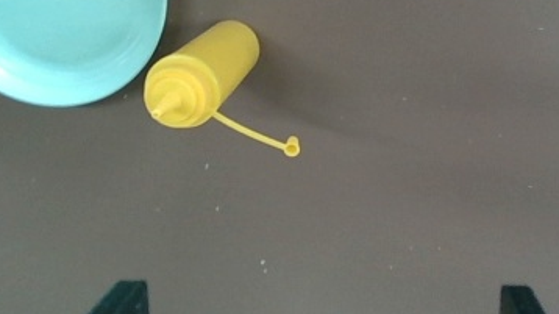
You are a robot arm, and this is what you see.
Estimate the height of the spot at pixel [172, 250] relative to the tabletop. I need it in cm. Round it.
0 cm
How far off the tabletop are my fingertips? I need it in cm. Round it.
36 cm
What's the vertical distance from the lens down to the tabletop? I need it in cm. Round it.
50 cm
